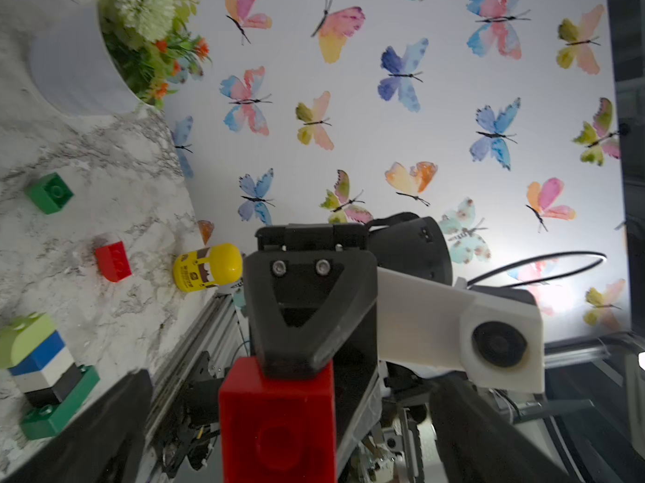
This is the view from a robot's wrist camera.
To push the small green brick located at x=44, y=422 away from the gripper, which side of it should your hand go on, right or left, as seen from the camera? Answer in JSON. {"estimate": "right"}
Sweeping sideways from the photo's centre, which direction gets you to the small green brick located at x=44, y=422 before you hit the edge, left or right? Answer in JSON. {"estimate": "left"}
